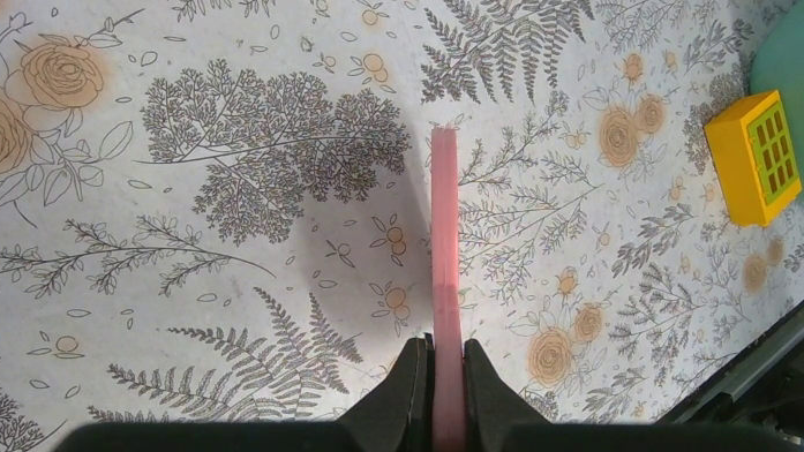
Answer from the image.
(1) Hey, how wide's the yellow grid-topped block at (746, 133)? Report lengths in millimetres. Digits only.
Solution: 70
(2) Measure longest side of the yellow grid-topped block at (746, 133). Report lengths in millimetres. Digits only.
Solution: 106
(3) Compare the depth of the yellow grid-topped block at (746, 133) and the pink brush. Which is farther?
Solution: yellow grid-topped block
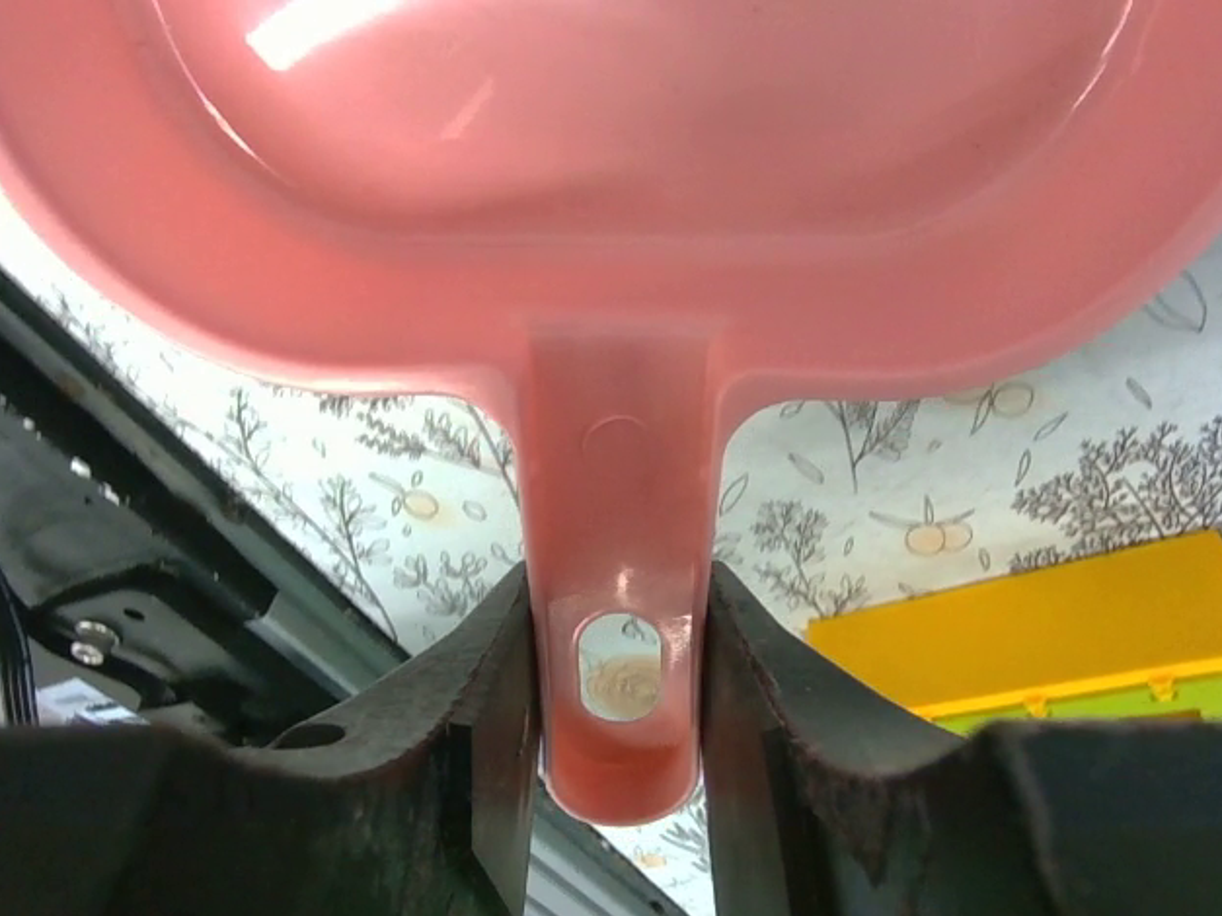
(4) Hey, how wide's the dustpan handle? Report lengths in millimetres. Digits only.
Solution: 25
